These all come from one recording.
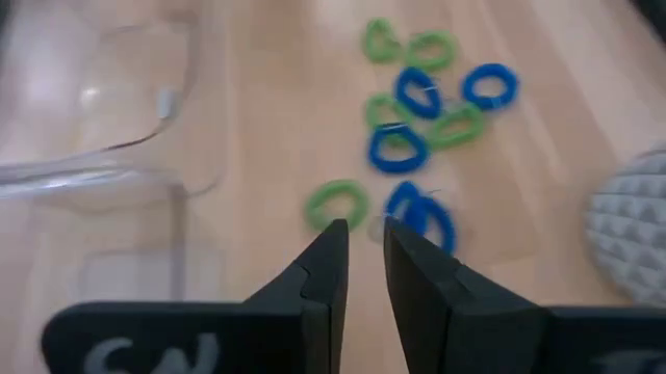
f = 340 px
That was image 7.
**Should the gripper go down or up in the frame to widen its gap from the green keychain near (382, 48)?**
down

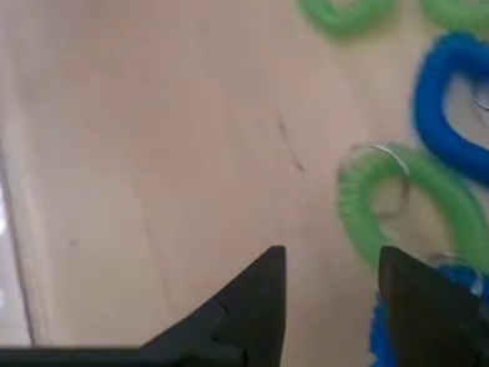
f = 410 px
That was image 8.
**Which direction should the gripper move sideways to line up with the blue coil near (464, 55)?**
right

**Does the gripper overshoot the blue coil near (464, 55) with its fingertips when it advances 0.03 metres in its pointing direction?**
No

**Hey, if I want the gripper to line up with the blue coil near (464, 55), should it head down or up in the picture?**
up

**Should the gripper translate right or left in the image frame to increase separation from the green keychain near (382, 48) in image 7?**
left

